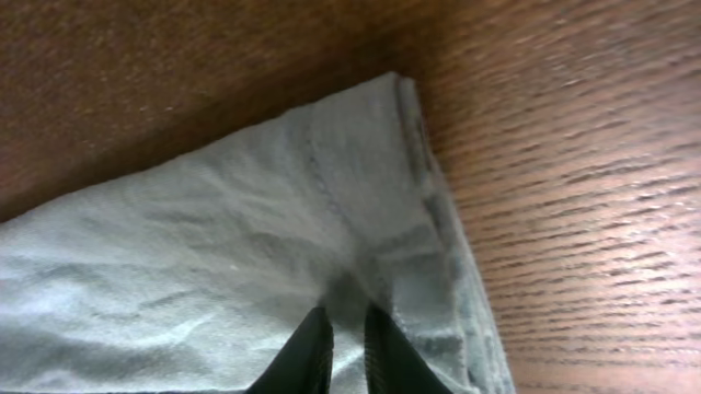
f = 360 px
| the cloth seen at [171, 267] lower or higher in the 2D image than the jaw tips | higher |
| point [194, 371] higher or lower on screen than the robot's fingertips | lower |
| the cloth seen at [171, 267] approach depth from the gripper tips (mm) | 13 |
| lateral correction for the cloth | left |
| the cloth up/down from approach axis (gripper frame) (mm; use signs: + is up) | 9 |
